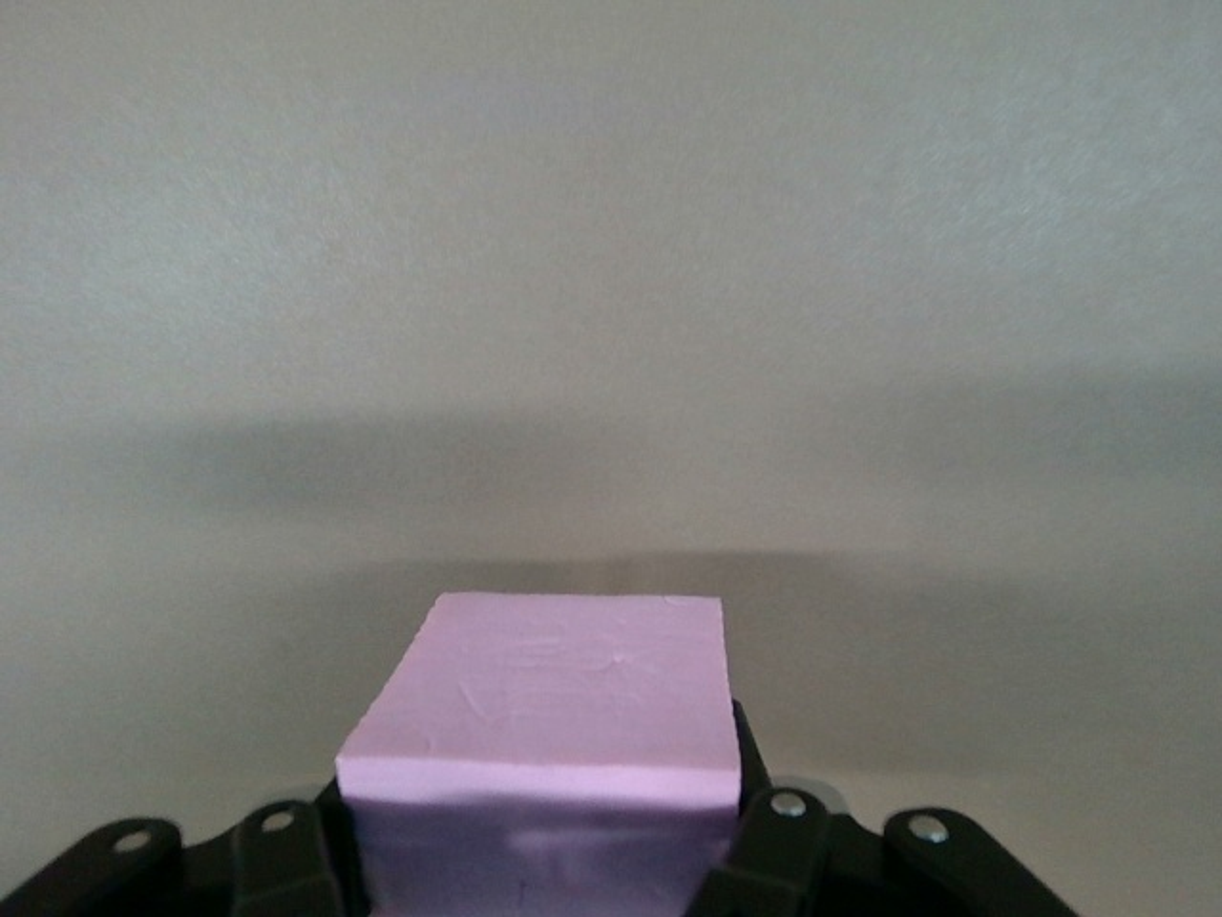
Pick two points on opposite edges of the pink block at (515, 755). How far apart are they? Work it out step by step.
Real size ≈ 6.1 cm
Endpoints: (338, 755), (737, 755)
Apparent size = 737 - 338 = 399 px
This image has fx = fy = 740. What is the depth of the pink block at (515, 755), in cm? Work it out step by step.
Distance from the camera = focal length · real size / apparent size = 740 · 6.1 / 399 = 11.3 cm
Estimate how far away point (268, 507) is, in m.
0.244
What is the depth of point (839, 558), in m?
0.229
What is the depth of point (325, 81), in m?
0.216
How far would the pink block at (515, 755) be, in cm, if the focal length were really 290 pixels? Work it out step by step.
Distance from the camera = focal length · real size / apparent size = 290 · 6.1 / 399 = 4.4 cm
